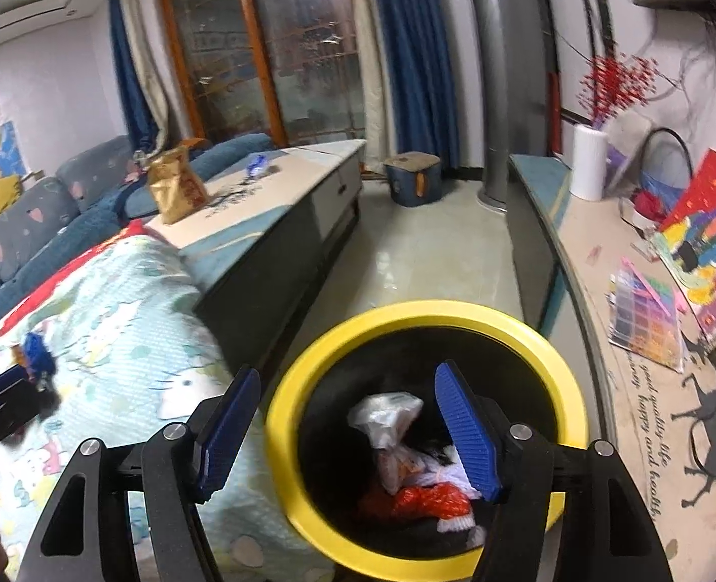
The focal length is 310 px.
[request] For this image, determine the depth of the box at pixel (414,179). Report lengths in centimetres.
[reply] 157.4
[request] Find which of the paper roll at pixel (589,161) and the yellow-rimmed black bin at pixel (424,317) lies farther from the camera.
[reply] paper roll
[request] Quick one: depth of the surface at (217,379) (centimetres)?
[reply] 24.1
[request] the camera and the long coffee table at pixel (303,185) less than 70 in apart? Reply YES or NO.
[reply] YES
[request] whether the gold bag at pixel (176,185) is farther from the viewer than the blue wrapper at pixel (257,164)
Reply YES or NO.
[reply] NO
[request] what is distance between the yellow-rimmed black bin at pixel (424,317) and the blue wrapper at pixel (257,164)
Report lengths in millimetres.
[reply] 1106
